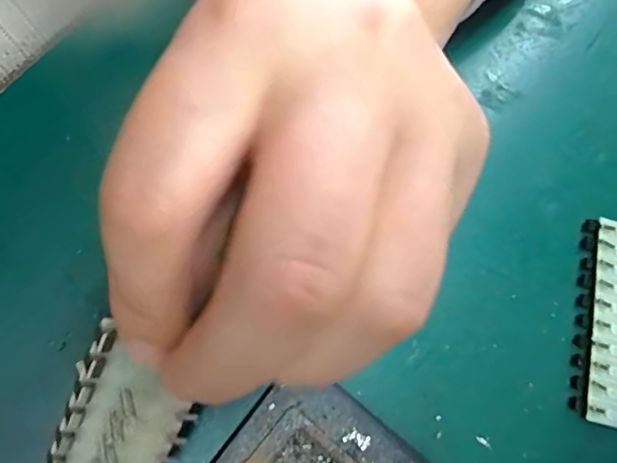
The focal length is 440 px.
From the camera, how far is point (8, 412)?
161mm

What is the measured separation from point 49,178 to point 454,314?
180 millimetres

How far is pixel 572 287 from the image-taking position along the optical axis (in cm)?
20.0

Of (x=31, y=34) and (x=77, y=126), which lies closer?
(x=77, y=126)

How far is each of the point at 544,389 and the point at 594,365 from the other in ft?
0.067

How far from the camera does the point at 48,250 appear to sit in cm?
17.3

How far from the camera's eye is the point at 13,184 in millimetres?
178

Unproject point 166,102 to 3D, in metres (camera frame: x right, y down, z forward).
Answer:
(-0.024, -0.022, 0.072)

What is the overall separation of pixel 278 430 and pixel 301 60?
0.430ft

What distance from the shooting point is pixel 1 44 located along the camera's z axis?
0.197 m

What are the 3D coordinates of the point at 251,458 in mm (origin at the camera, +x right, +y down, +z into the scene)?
(-21, 79, 156)

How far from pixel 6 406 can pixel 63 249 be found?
6.4cm

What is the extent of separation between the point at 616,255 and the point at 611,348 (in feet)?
0.122

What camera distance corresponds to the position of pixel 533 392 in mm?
187

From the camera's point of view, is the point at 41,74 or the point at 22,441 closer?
the point at 22,441

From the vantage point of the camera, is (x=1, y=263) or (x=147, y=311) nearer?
(x=147, y=311)

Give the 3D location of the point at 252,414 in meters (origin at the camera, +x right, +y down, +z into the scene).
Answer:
(-0.021, 0.066, 0.161)

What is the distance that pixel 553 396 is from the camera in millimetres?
188

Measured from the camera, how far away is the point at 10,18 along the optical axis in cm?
19.4

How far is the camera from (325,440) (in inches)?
6.34

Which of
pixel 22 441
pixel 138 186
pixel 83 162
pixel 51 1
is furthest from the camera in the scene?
pixel 51 1

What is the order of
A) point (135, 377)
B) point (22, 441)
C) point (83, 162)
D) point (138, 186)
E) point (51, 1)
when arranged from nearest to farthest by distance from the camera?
point (138, 186) < point (135, 377) < point (22, 441) < point (83, 162) < point (51, 1)

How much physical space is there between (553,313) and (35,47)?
27.3 cm
